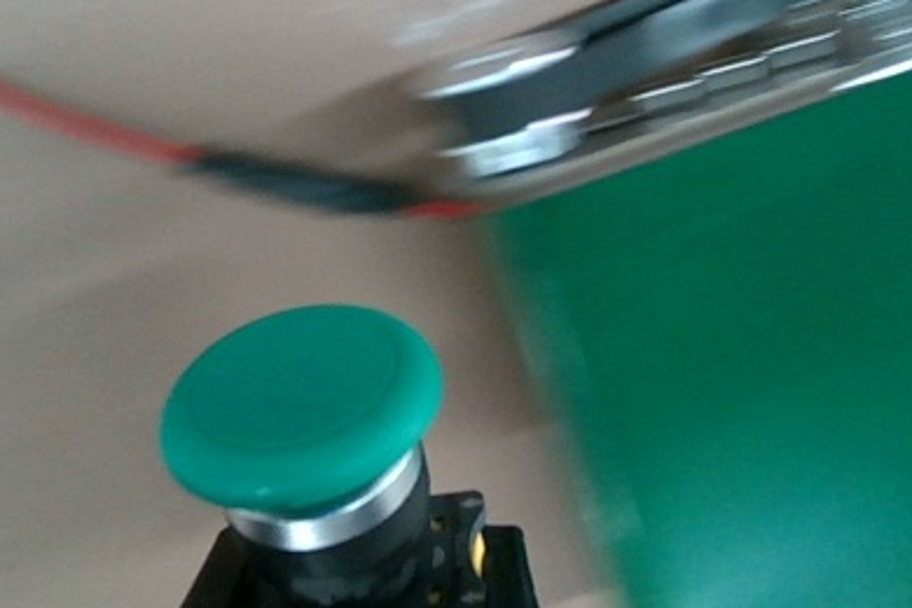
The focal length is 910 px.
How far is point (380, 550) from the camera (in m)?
0.121
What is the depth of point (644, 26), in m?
0.185
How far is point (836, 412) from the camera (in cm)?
21.2
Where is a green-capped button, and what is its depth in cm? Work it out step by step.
Location: (314, 398)
Edge pixels: (173, 473), (428, 345)
Apparent span = √((428 − 173)² + (473 − 345)²) = 285 px
Physical span ≈ 3.7 cm
Distance = focal length × physical span / apparent span = 910 × 3.7 / 285 = 11.8 cm
